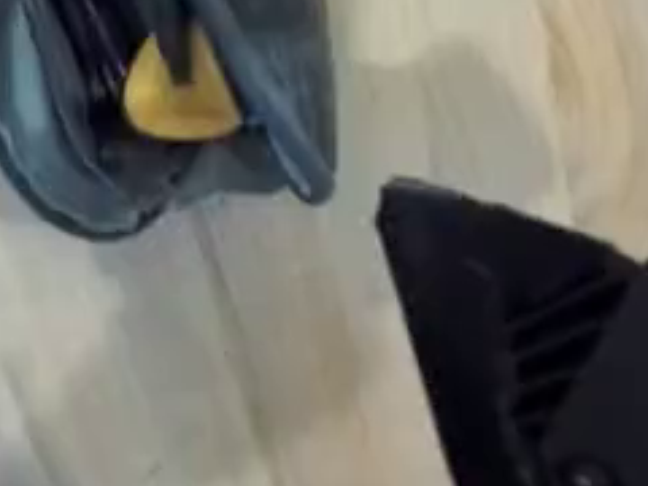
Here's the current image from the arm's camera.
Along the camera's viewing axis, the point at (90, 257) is 37.0 cm out.
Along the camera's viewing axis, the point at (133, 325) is 38.4 cm out.
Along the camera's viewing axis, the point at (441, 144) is 36.8 cm out.
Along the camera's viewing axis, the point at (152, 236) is 36.9 cm out.
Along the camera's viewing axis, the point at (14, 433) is 39.9 cm out.
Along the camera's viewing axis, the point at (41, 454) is 40.5 cm out.
